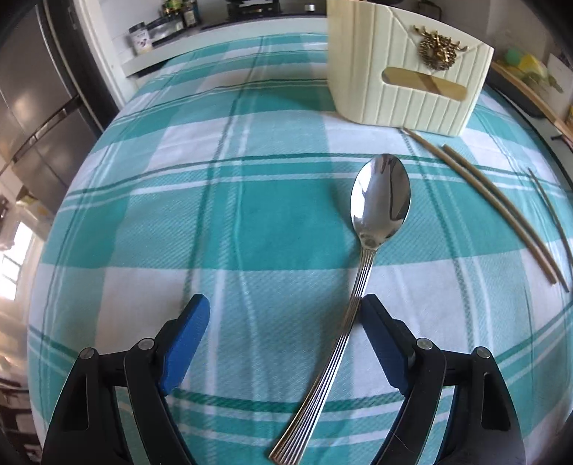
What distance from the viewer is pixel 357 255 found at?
0.13 m

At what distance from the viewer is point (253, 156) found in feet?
0.59

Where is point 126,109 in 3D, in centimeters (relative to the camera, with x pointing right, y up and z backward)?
(-29.0, 22.8, -29.4)

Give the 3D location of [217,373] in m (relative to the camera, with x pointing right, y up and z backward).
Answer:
(-0.037, -0.076, -0.102)

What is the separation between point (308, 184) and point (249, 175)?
46 mm

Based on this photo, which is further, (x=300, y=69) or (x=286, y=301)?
(x=300, y=69)

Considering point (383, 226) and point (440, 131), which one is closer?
point (383, 226)

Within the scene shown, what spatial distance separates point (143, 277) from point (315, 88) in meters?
0.28

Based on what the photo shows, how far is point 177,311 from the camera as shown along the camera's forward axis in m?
0.12

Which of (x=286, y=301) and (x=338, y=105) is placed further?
(x=338, y=105)

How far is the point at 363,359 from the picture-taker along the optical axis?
0.332 feet

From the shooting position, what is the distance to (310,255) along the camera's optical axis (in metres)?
0.13

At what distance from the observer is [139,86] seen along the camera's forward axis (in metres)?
0.49

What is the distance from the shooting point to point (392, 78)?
0.490 feet

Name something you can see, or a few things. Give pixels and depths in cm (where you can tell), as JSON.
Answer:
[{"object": "steel spoon", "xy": [372, 229], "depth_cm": 13.6}, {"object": "cream utensil holder", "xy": [405, 68], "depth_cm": 13.5}, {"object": "fridge", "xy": [30, 97]}]

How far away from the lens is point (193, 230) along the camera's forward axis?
14.8 cm

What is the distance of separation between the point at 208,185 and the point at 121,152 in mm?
166

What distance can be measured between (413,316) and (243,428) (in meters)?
0.11
